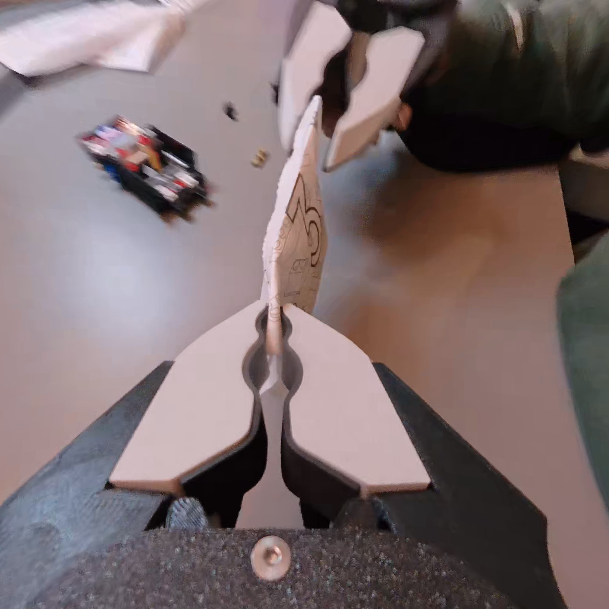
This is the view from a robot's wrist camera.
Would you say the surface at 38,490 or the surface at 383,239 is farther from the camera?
The surface at 383,239.

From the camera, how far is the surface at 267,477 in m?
0.186 metres.

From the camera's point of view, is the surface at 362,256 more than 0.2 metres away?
Yes.

